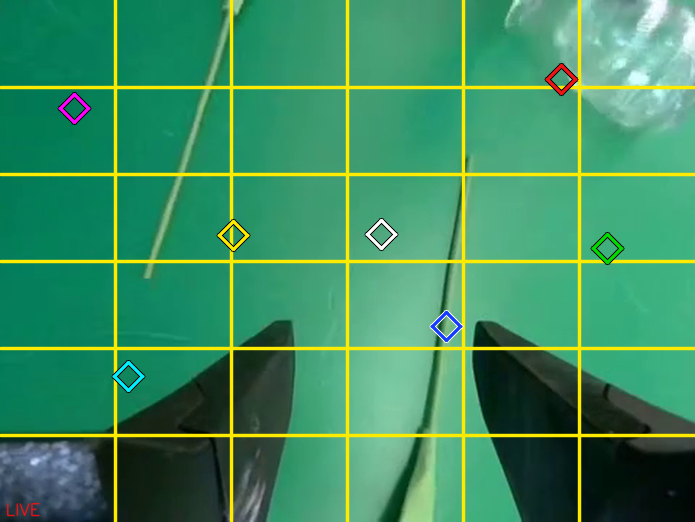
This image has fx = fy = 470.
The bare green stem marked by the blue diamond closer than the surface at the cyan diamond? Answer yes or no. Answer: no
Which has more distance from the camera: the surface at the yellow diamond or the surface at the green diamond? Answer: the surface at the green diamond
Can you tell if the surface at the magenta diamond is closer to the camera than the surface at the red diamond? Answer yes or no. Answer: yes
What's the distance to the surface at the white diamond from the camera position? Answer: 0.291m
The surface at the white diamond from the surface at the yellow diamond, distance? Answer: 0.089m
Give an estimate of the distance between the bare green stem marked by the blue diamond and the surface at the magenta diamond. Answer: 0.258m
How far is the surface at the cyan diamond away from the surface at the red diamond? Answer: 0.358m
